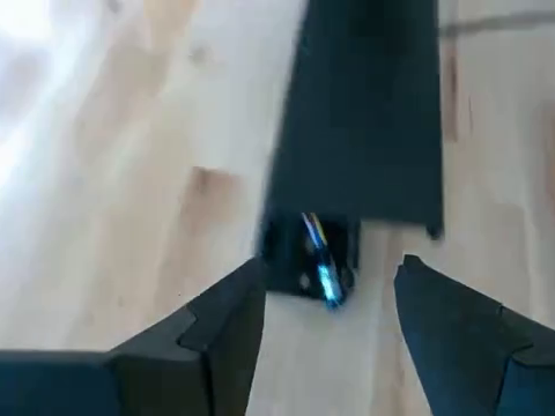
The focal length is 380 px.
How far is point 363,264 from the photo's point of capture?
0.224 meters

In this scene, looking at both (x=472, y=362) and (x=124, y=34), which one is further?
(x=124, y=34)

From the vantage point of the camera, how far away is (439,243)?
0.748 feet

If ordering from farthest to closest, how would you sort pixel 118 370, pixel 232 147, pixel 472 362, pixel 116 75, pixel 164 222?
1. pixel 116 75
2. pixel 232 147
3. pixel 164 222
4. pixel 472 362
5. pixel 118 370

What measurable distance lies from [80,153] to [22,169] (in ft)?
0.127

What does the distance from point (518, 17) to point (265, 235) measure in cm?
28.7

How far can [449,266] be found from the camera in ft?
0.728

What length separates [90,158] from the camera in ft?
0.856

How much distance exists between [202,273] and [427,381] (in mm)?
162

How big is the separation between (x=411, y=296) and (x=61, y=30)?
0.348m

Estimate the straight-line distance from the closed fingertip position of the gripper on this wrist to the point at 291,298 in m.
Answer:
0.113

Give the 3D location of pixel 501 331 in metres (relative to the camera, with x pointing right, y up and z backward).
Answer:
(0.039, -0.021, -0.063)

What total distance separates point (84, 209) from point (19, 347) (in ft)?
0.281

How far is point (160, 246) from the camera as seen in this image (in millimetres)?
233

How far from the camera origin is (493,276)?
0.218 metres

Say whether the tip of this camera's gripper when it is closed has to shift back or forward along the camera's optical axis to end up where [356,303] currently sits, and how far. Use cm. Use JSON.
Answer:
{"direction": "forward", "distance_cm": 10.6}

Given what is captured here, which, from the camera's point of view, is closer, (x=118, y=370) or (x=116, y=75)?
(x=118, y=370)

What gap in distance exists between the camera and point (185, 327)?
0.066 metres

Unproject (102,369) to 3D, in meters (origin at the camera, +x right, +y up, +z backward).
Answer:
(-0.016, -0.015, -0.035)

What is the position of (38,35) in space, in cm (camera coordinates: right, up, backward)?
(-19.4, 14.1, -31.1)

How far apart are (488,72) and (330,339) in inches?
9.32

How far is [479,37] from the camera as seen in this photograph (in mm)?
298

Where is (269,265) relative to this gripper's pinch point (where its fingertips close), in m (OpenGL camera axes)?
(-0.019, -0.014, -0.113)

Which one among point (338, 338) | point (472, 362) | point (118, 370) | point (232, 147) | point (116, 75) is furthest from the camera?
point (116, 75)

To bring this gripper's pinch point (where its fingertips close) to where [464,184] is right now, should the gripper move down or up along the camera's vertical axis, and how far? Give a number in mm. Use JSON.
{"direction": "up", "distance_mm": 36}

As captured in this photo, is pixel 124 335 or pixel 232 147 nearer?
pixel 124 335

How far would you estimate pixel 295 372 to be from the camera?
7.91 inches
